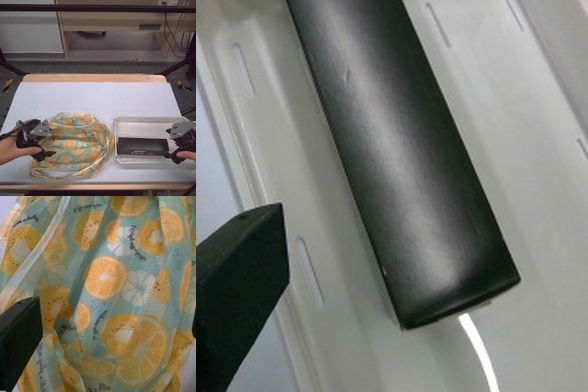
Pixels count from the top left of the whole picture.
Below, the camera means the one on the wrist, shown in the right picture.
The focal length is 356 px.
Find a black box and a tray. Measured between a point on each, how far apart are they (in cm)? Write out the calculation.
Black box: pixel (415, 178), depth ≈ 13.6 cm
Tray: pixel (554, 245), depth ≈ 20.0 cm
Gap in the image plane ≈ 8.7 cm
Depth gap = 20.0 - 13.6 = 6.4 cm
Distance = √(gap in the image plane² + depth gap²) = √(8.7² + 6.4²) = 10.8 cm
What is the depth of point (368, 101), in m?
0.140
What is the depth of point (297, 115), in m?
0.192
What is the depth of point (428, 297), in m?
0.126
